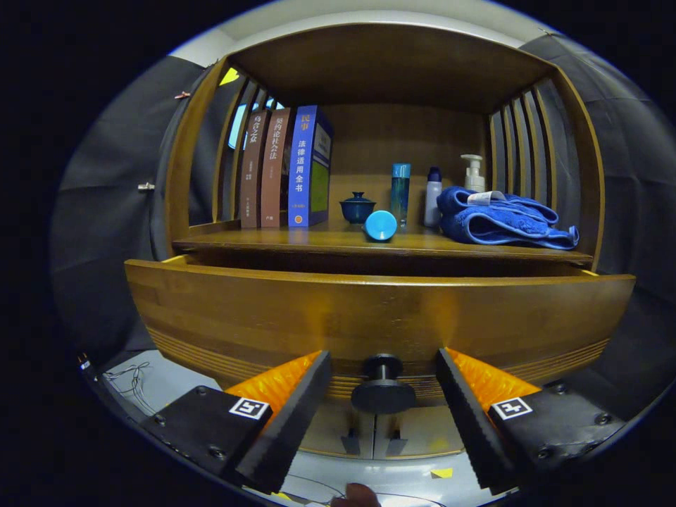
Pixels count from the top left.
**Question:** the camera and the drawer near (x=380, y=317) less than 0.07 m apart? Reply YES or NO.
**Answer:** NO

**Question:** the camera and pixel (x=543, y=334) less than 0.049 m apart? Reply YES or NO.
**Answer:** NO

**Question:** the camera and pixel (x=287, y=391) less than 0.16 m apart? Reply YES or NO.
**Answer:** YES

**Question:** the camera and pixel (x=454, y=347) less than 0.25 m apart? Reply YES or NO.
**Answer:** YES

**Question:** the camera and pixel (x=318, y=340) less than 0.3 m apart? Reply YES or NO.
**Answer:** YES

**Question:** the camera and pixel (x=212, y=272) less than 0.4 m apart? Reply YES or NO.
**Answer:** YES

